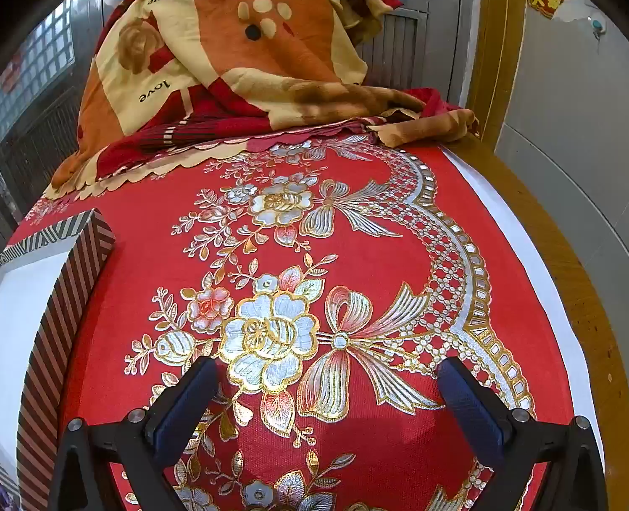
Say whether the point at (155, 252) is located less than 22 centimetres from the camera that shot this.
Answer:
yep
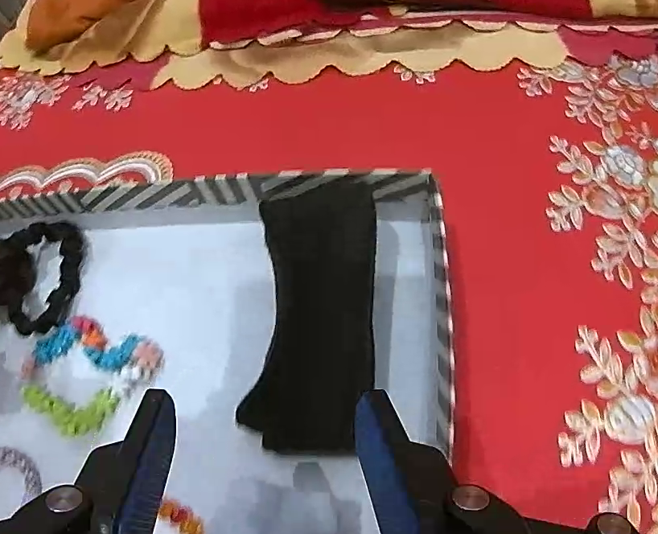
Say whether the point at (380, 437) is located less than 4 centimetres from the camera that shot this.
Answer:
nope
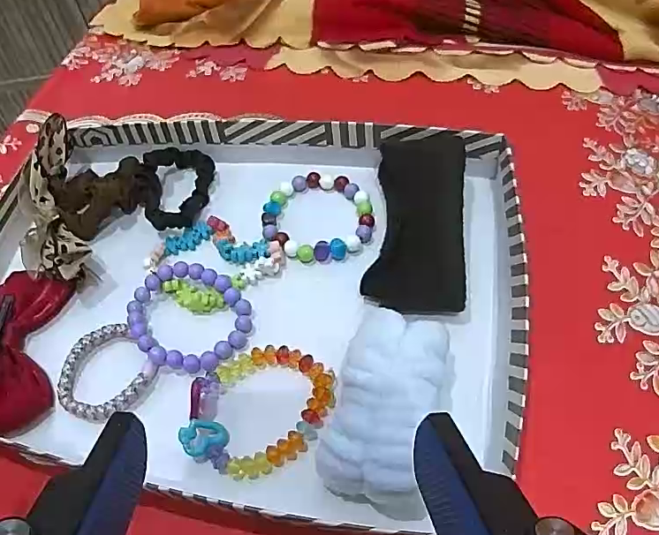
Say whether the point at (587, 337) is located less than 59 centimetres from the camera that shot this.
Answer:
yep
